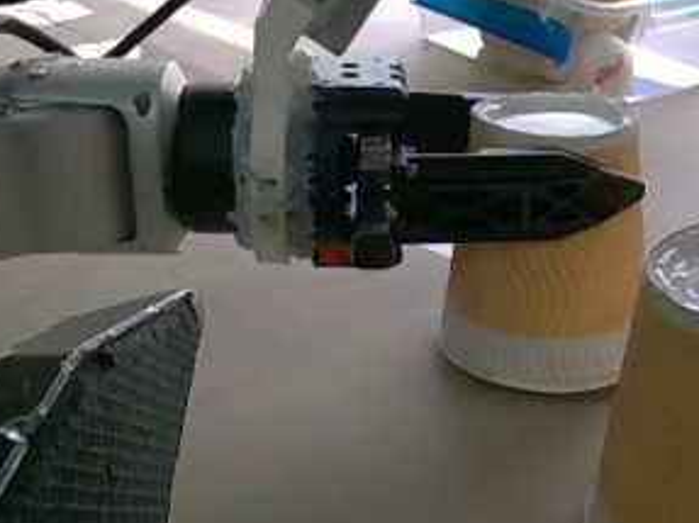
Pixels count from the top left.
Does point (473, 344) or point (308, 305) sit farther from the camera?
[A] point (473, 344)
[B] point (308, 305)
Answer: B
I'd like to know which is nearer the camera: point (619, 154) or point (6, 477).
[A] point (6, 477)
[B] point (619, 154)
Answer: A
Check if point (451, 302) is closer to camera than point (69, 178).
[A] No
[B] Yes
Answer: A
the depth at point (415, 473)?
[A] 62.3 cm
[B] 28.5 cm
Answer: B
